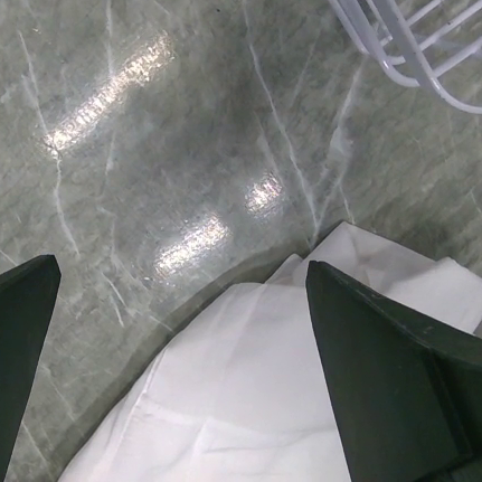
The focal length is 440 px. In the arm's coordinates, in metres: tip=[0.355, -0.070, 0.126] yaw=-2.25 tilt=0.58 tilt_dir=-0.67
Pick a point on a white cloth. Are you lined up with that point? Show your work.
White cloth: at (230, 404)
Going straight down, the gripper lands at: (191, 187)
Error right in the image: about 0.025 m
Error up in the image: about -0.125 m
Image right, in the arm's axes = (cos(yaw), sin(yaw)) = (cos(-2.25), sin(-2.25)) = (-0.628, -0.778)
Image up, in the arm's axes = (-sin(yaw), cos(yaw)) = (0.778, -0.628)
Move = error right * image right + error up * image up = 0.025 * (-0.628, -0.778) + (-0.125) * (0.778, -0.628) = (-0.113, 0.059) m
Target = tip + move = (0.355, -0.070) + (-0.113, 0.059) = (0.242, -0.011) m
Length of the move = sqrt((-0.113)^2 + 0.059^2) = 0.127 m
Lined up (within 0.02 m)? 0.127 >= 0.02, so no
